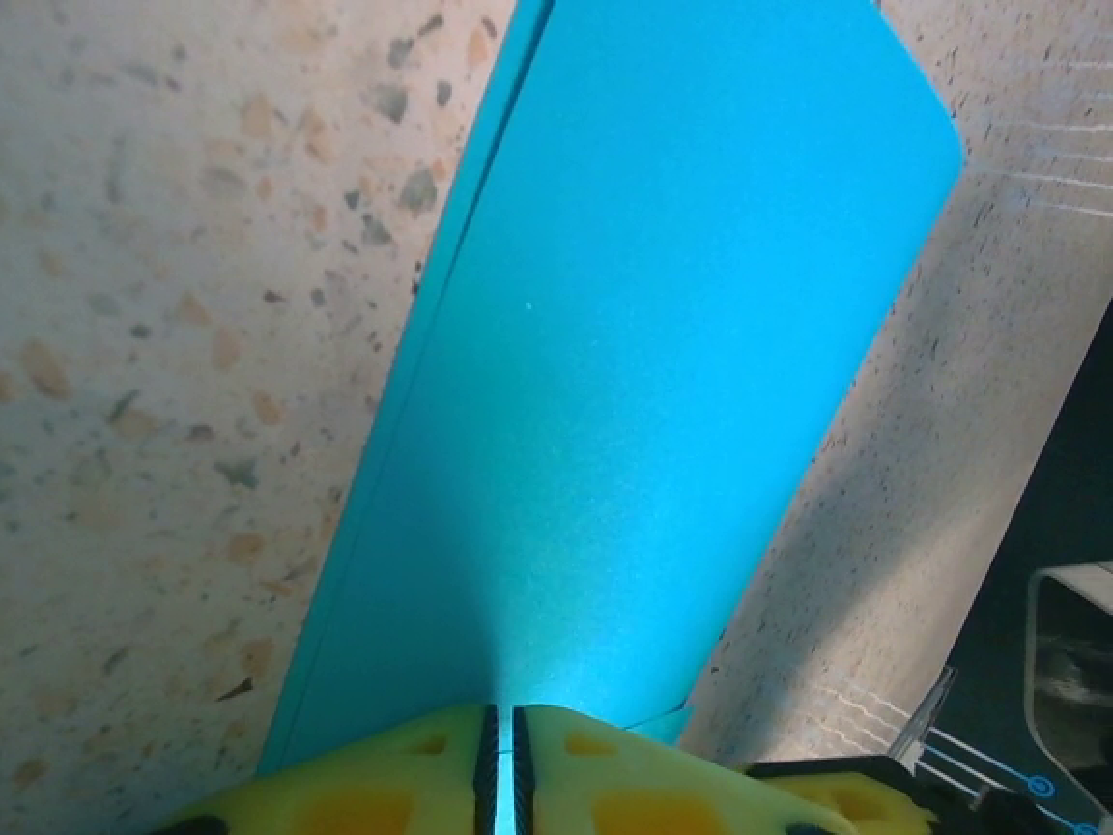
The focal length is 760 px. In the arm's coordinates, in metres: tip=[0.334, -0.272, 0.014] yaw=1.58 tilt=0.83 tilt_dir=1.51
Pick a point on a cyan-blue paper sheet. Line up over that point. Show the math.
Cyan-blue paper sheet: pixel (698, 194)
Going straight down, the gripper lands at: (479, 720)
Gap right in the image ≈ 0.036 m
Gap up in the image ≈ 0.059 m
Image right, in the arm's axes = (cos(yaw), sin(yaw)) = (cos(1.58), sin(1.58)) = (-0.009, 1.000)
Image up, in the arm's axes = (-sin(yaw), cos(yaw)) = (-1.000, -0.009)
Move = gap right × image right + gap up × image up = 0.036 × (-0.009, 1.000) + 0.059 × (-1.000, -0.009) = (-0.059, 0.035) m
Goal = tip + move = (0.334, -0.272) + (-0.059, 0.035) = (0.275, -0.237) m
Length of the move = √((-0.059)² + 0.035²) = 0.069 m
Lined up already (within 0.02 m)? 0.069 ≥ 0.02, so no
